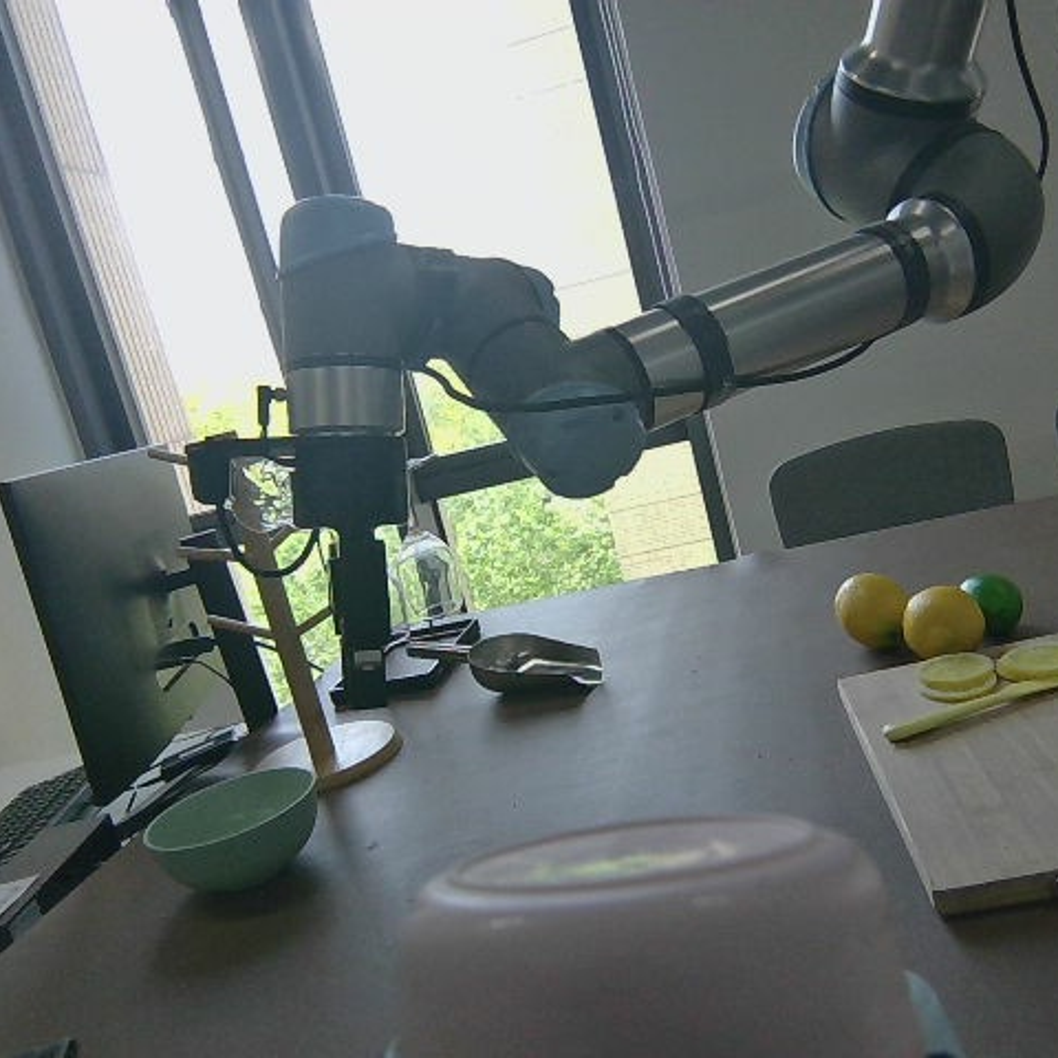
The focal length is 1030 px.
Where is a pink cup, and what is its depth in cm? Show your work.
Location: (651, 929)
Edges: (404, 936), (893, 936)
Span in the image = 893 - 404 = 489 px
Actual span ≈ 4.2 cm
Depth = focal length * actual span / span in the image = 1030 * 4.2 / 489 = 8.8 cm
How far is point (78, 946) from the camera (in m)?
0.767
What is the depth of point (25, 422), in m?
2.880
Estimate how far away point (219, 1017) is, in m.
0.627
